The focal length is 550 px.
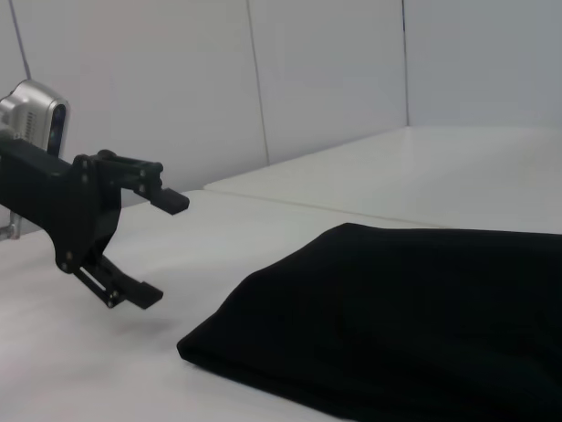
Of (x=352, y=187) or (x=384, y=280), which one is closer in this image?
(x=384, y=280)

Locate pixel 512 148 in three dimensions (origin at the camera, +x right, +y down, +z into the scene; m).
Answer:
(0.382, -0.103, 0.914)

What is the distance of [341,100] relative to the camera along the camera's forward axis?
1163 millimetres

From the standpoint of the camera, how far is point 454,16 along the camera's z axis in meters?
1.118

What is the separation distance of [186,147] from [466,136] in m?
0.541

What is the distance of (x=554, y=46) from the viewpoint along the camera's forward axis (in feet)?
3.236

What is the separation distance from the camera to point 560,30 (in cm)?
97.0

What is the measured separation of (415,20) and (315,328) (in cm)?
96.9

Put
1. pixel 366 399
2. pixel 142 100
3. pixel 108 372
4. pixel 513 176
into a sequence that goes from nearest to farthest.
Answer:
pixel 366 399 < pixel 108 372 < pixel 513 176 < pixel 142 100

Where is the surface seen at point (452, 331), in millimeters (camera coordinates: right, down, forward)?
(112, 79, 363)

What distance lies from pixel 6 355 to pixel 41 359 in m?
0.033

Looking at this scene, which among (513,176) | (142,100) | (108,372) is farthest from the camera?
(142,100)

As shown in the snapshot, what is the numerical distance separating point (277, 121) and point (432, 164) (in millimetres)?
334

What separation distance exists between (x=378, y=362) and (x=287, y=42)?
32.64 inches

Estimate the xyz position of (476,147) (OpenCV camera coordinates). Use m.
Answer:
(0.340, -0.110, 0.961)

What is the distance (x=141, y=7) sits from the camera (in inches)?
34.78

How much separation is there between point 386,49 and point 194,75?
47.1 cm

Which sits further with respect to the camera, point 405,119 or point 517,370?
point 405,119

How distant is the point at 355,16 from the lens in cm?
114.5

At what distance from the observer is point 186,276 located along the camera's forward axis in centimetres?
53.1

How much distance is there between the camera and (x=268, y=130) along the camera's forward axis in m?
1.069

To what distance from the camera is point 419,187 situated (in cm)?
75.3

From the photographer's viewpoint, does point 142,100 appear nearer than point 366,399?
No
